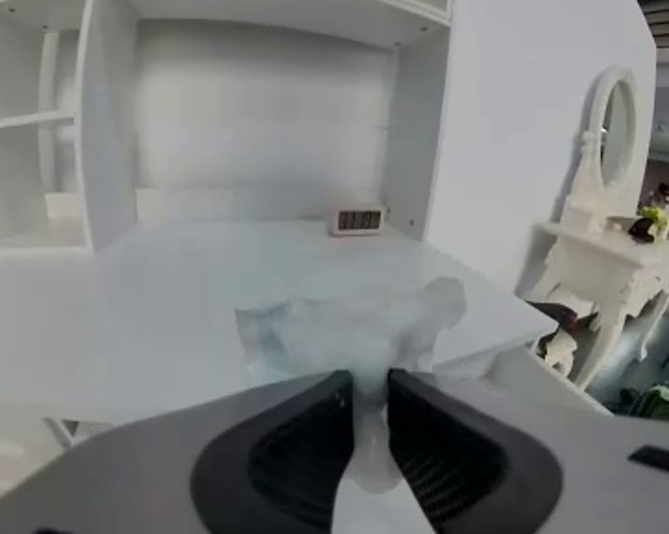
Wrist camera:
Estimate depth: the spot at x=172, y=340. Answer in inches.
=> 11.0 in.
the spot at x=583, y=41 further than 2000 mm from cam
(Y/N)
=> N.
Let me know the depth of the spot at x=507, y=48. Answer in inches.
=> 26.2 in.
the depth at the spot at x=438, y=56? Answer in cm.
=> 49.2 cm.
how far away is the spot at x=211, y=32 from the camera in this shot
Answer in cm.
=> 53.2 cm.
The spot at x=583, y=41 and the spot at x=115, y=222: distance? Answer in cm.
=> 178.9 cm.
